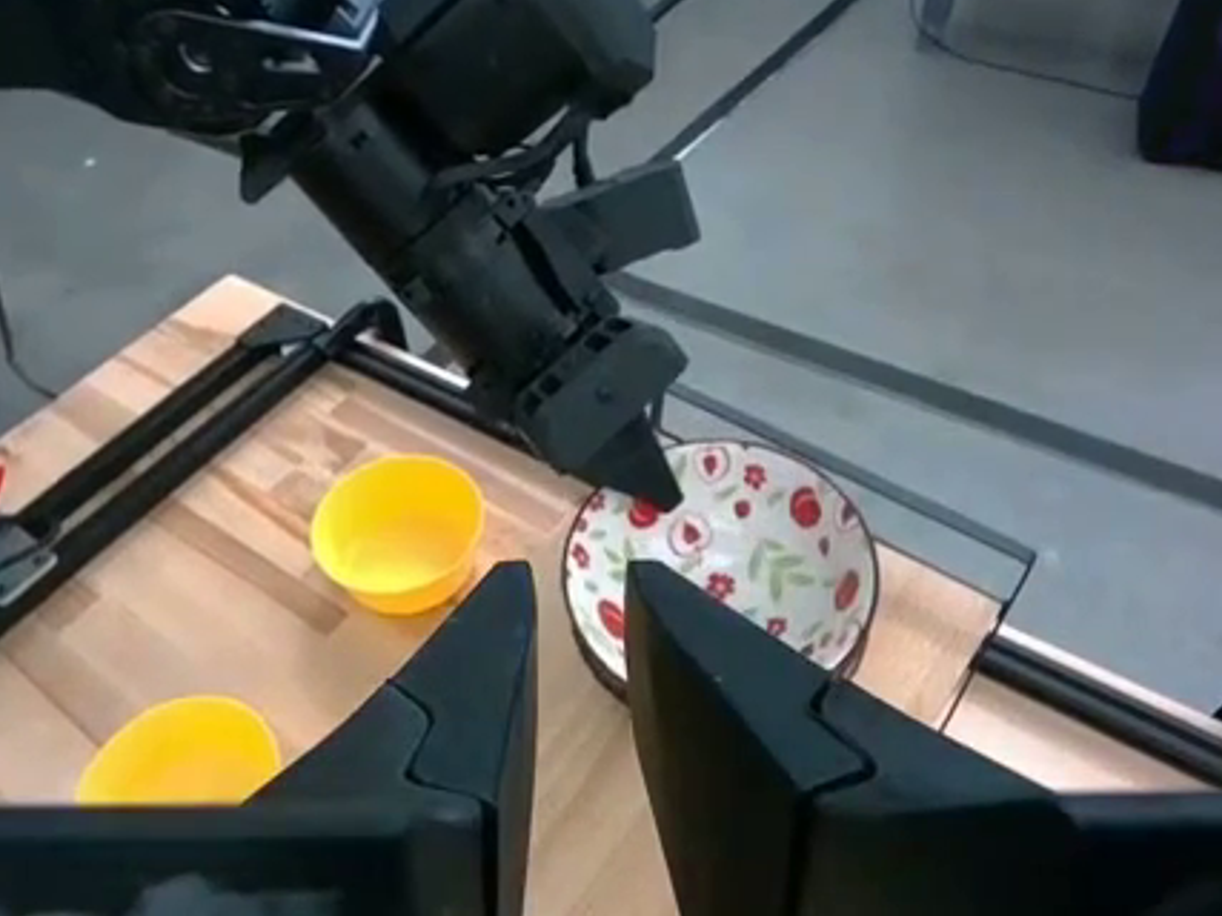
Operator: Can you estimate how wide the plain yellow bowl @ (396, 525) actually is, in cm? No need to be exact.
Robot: approx. 11 cm
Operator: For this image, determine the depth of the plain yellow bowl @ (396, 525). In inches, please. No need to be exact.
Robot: approx. 27 in
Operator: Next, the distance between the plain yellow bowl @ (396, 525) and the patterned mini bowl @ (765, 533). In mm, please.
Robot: approx. 333 mm
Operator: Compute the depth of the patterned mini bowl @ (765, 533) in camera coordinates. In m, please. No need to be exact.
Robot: approx. 0.41 m
